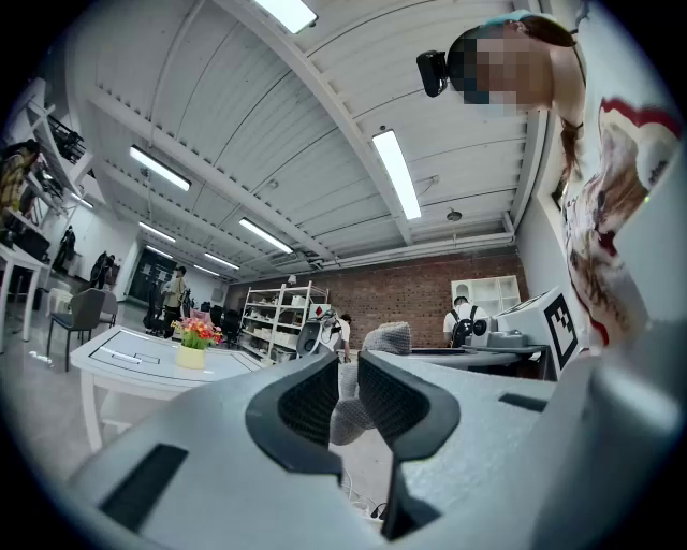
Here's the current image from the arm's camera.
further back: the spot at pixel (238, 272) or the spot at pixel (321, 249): the spot at pixel (238, 272)
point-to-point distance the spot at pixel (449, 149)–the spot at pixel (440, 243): 5.0ft
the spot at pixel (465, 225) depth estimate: 8.0ft
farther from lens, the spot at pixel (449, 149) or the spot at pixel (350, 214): the spot at pixel (350, 214)
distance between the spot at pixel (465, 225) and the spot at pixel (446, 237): 1.6ft
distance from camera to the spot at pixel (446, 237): 9.5ft
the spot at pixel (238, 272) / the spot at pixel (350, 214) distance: 17.6ft
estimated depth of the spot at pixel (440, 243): 8.4ft
